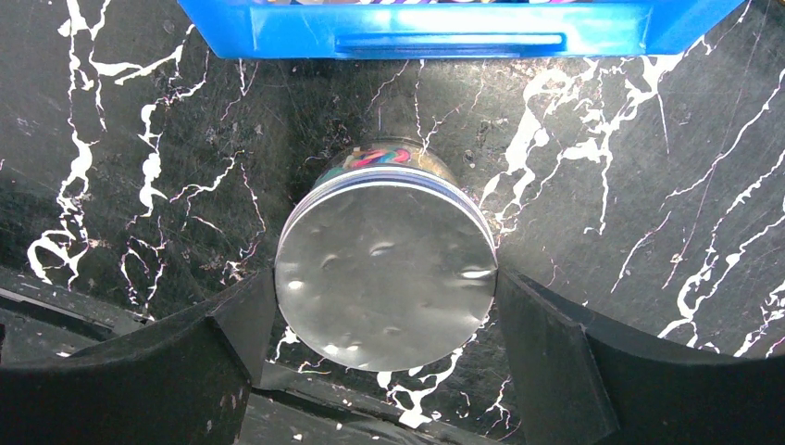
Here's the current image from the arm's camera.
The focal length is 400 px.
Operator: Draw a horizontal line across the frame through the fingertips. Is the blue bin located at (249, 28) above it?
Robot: yes
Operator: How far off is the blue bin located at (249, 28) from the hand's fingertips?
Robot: 94 mm
